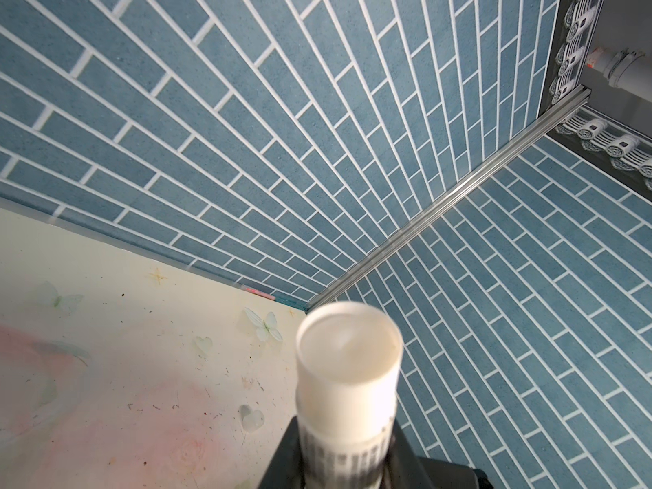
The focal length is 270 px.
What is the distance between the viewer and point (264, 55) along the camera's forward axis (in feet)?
1.315

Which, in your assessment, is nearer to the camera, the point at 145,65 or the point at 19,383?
the point at 19,383

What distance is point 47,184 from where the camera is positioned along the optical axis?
0.407 m

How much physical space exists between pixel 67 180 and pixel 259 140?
269 mm

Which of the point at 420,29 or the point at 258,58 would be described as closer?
the point at 258,58

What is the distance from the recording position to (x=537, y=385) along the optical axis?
1.781ft

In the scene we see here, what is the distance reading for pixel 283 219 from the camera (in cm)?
61.2

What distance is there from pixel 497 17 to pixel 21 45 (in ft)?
2.142

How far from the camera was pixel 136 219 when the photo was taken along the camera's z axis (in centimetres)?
49.0

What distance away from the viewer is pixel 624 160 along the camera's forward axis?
60.7cm

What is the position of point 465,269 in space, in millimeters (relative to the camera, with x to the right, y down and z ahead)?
(373, 66, 704)

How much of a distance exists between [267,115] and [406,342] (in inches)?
23.72

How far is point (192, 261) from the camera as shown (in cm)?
59.7

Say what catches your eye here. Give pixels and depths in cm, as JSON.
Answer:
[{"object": "white glue stick", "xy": [346, 372], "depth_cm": 5.4}]

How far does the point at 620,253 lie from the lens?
0.550m

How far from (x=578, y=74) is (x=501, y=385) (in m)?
0.717

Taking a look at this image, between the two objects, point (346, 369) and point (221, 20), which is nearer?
point (346, 369)

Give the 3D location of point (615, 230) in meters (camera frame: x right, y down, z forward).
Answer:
(0.637, -0.028, 0.569)
